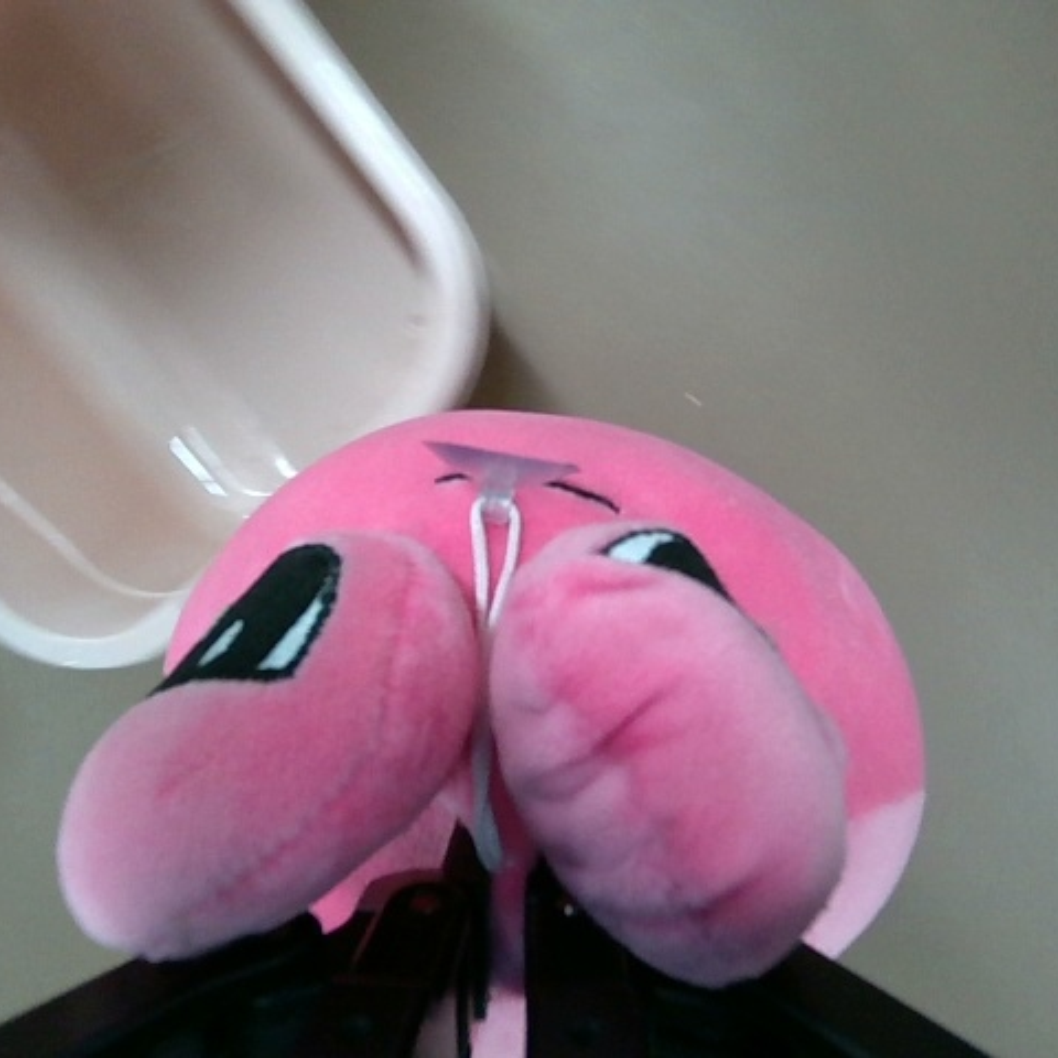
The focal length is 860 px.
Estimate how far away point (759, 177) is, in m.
0.39
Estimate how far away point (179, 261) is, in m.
0.42
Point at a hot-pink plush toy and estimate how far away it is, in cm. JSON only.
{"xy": [536, 664], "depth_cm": 10.8}
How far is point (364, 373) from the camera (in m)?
0.42
